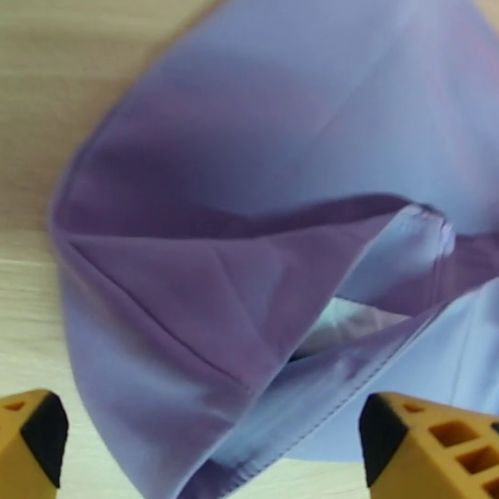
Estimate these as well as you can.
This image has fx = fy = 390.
**Question:** I want to know the distance between the gripper fingertips and the mauve garment at pixel (344, 139).
(A) 25cm (B) 15cm
**Answer:** B

